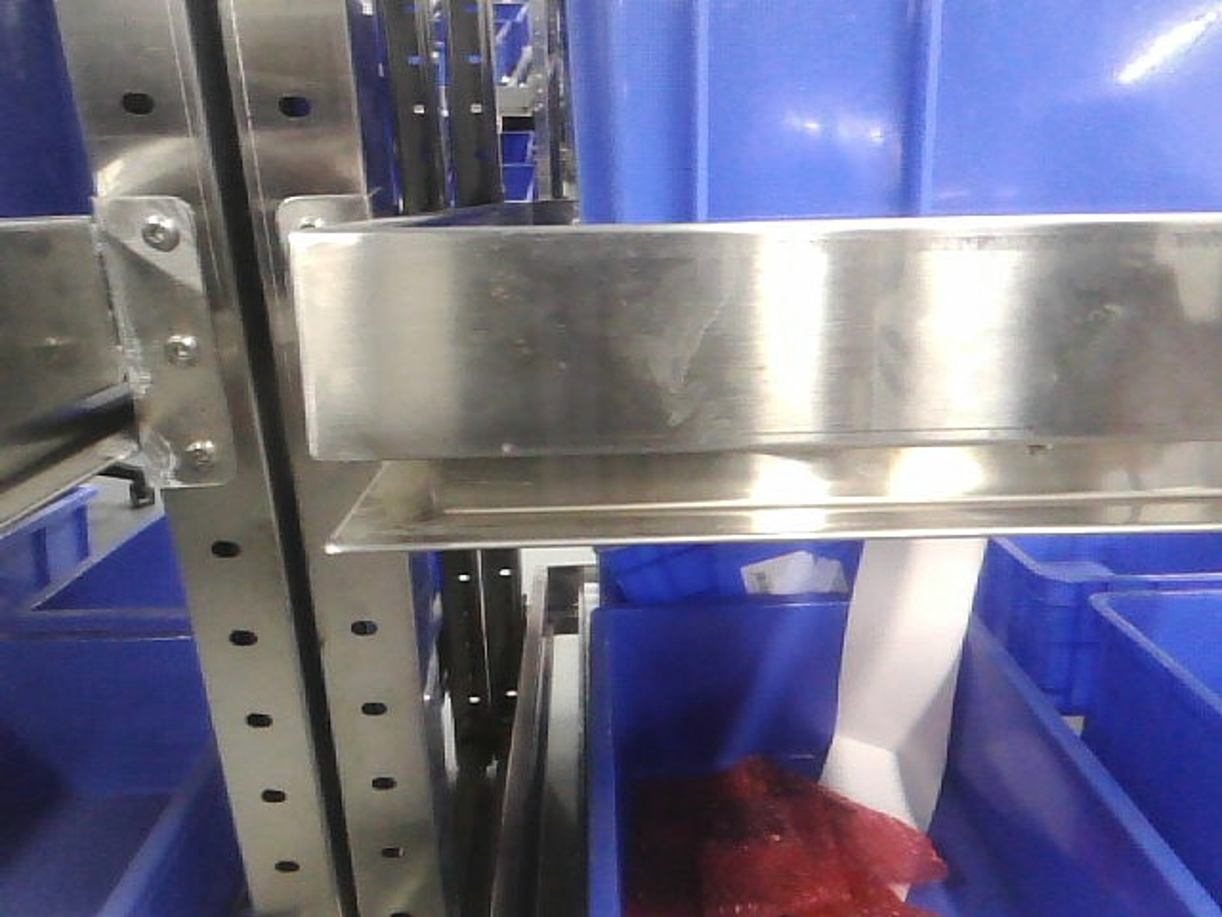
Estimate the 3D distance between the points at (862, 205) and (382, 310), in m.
0.149
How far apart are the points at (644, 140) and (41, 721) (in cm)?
89.2
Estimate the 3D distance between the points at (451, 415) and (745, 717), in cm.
72.1
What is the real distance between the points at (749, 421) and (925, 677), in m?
0.662
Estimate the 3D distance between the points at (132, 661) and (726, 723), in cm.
57.4
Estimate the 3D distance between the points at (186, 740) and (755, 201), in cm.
84.8
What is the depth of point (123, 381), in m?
0.405
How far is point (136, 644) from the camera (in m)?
0.886
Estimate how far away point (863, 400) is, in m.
0.288
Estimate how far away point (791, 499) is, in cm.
32.6
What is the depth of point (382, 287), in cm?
27.6
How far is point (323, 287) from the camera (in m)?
0.276
